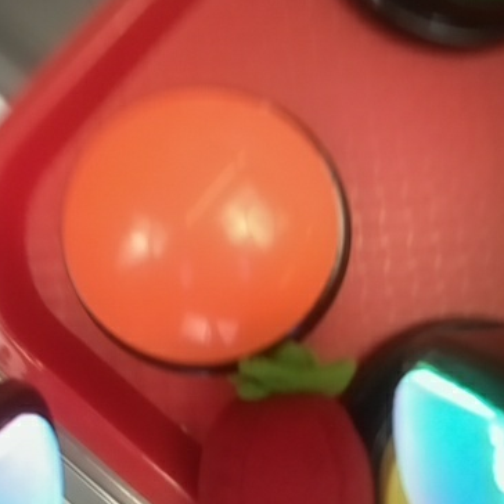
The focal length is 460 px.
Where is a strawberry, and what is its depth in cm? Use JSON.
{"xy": [287, 482], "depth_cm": 10.1}
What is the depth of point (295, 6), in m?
0.153
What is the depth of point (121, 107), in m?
0.153
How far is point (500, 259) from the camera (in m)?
0.147
